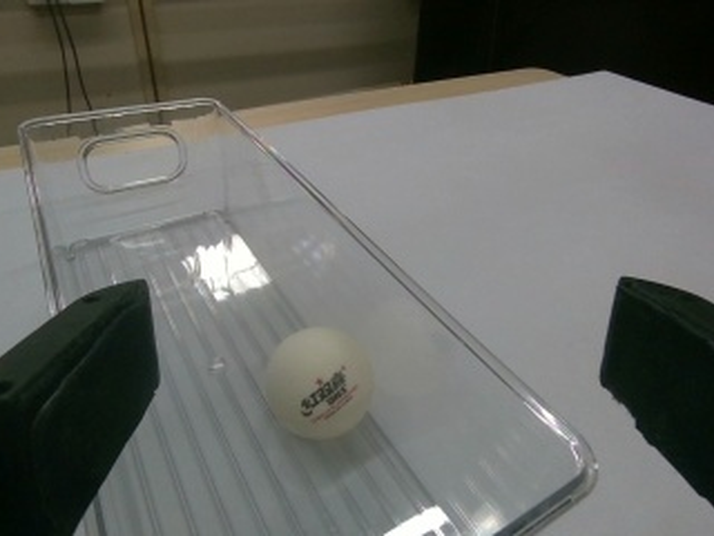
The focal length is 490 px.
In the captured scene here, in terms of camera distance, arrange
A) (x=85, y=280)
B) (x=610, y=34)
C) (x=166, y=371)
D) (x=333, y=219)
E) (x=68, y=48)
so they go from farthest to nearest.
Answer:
(x=68, y=48) > (x=610, y=34) > (x=85, y=280) > (x=166, y=371) > (x=333, y=219)

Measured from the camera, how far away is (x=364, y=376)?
0.173 meters

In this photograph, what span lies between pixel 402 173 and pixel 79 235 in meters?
0.229

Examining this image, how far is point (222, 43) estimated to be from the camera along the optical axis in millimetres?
1444

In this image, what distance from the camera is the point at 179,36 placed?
137.3 centimetres

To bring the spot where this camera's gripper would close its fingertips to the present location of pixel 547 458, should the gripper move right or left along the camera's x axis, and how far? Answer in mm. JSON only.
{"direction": "right", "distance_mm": 44}

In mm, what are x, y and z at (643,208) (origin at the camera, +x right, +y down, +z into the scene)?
(207, -43, 362)

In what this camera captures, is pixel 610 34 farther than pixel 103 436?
Yes

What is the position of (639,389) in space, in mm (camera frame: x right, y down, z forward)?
(44, 19, 77)

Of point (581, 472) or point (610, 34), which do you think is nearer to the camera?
point (581, 472)

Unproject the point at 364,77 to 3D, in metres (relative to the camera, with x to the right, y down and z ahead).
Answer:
(0.026, -0.696, 1.769)

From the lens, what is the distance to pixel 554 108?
0.516 metres

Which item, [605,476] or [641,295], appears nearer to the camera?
[641,295]

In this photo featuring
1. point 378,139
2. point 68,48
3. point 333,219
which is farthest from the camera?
point 68,48

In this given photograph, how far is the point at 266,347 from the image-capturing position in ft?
0.741

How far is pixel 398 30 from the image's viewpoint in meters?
1.741

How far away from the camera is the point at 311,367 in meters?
0.166

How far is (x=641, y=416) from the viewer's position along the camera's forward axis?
77 millimetres

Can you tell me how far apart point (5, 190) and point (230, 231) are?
0.164 meters

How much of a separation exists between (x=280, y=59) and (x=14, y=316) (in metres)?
1.516

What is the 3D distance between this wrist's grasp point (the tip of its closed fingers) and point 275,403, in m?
0.077

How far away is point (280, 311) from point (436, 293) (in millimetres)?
86

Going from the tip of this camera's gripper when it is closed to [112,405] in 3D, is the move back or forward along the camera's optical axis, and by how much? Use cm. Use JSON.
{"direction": "back", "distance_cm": 4.0}

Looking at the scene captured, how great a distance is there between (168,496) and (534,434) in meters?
0.126

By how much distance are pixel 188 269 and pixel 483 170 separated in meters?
0.243

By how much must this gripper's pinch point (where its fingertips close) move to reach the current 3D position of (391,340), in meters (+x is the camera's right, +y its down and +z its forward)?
(0.009, 0.019, 0.065)

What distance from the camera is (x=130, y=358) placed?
3.10 inches
